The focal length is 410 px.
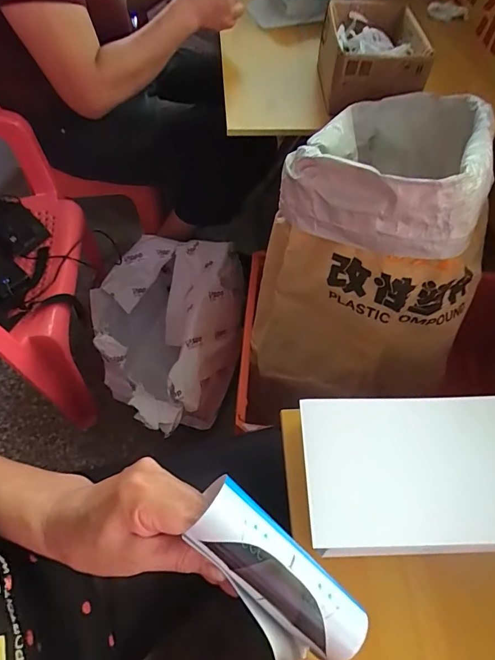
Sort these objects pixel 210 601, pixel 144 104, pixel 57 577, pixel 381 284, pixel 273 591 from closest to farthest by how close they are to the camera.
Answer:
pixel 273 591
pixel 57 577
pixel 210 601
pixel 381 284
pixel 144 104

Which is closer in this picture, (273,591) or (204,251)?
(273,591)

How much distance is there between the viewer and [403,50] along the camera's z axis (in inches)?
28.20

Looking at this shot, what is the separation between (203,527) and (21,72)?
2.592 ft

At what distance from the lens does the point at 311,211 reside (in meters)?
0.523

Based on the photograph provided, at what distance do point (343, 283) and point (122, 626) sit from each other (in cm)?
47.5

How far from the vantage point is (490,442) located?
1.188ft

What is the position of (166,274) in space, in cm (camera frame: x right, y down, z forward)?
(-22.5, -15.5, 113.1)

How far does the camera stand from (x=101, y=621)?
0.381m

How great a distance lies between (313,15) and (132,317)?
895 millimetres

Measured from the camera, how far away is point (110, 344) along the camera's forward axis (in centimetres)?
83.3

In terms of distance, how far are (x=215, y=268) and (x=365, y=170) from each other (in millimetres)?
559

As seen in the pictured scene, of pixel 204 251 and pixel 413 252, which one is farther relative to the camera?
pixel 204 251

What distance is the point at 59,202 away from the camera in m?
0.879

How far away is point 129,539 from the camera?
0.250m

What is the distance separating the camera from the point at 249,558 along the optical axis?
9.44 inches

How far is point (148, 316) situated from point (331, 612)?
40.94 inches

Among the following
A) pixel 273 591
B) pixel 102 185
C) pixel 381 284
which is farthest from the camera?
pixel 102 185

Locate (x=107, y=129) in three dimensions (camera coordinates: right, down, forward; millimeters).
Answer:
(-282, -403, 816)

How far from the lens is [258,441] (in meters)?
0.486

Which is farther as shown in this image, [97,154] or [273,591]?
[97,154]

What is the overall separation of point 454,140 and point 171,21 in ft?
1.765

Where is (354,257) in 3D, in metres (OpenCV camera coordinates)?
(0.140, -0.096, 0.531)
